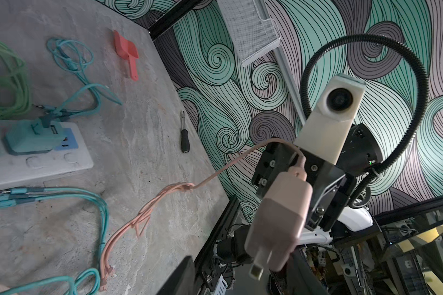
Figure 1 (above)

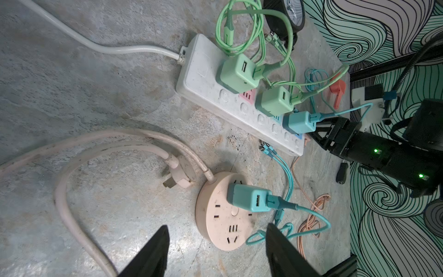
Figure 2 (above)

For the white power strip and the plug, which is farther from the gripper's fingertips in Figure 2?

The white power strip

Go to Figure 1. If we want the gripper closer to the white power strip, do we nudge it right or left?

Left

